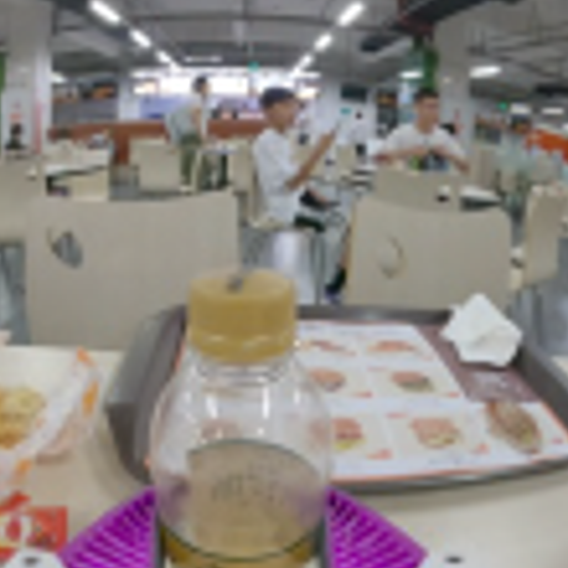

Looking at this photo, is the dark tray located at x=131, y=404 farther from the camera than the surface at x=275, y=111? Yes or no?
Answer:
No.
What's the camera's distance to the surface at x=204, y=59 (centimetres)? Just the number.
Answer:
700
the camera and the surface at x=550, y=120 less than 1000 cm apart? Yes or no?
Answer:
Yes.
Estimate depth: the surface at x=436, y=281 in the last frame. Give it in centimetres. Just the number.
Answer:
72
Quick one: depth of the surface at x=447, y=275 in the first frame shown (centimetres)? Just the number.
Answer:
72
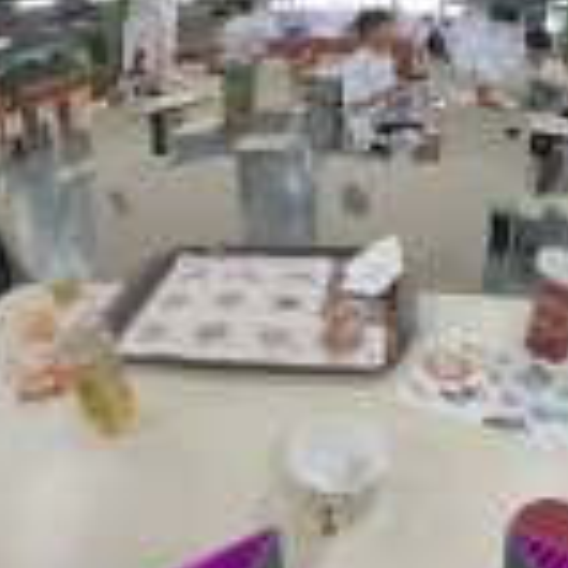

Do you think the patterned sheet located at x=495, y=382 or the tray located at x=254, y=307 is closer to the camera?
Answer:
patterned sheet
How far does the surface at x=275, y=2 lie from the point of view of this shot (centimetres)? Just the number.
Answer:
646
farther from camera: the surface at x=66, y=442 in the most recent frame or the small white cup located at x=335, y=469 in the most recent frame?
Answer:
surface at x=66, y=442 in the most recent frame
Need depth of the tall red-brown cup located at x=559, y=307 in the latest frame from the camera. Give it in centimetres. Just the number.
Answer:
47
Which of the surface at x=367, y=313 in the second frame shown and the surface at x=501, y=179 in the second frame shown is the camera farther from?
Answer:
surface at x=501, y=179 in the second frame shown
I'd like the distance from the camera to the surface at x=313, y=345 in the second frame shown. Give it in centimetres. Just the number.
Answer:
57
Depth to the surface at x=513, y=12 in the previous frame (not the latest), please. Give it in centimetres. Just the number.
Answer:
469
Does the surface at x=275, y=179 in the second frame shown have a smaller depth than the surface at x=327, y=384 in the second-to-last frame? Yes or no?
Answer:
No.
